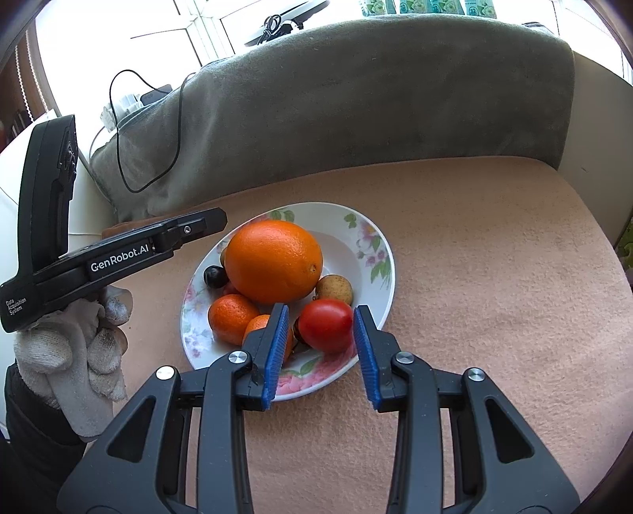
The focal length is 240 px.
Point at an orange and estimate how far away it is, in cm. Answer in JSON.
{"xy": [273, 261], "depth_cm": 15.4}
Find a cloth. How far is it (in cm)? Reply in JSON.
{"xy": [410, 86], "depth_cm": 19.1}
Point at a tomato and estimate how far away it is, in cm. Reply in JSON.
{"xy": [324, 320], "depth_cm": 12.1}
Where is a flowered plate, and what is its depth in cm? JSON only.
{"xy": [357, 252], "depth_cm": 18.8}
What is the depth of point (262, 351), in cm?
8.3
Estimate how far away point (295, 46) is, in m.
0.18
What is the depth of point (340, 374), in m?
0.12
